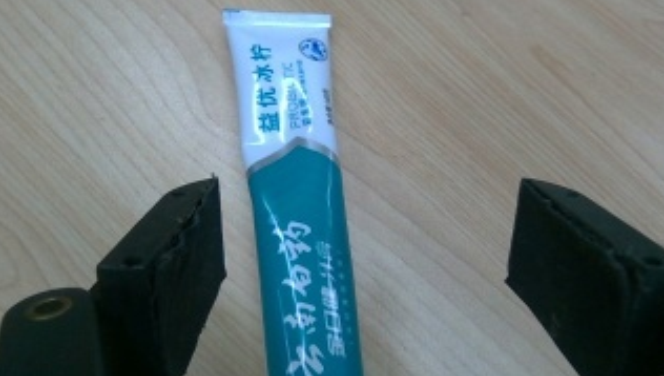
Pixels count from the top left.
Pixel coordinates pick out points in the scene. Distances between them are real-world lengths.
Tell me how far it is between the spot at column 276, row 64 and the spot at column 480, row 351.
~0.134 m

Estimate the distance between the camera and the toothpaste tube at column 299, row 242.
~0.151 m

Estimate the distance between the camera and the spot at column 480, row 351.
~0.170 m

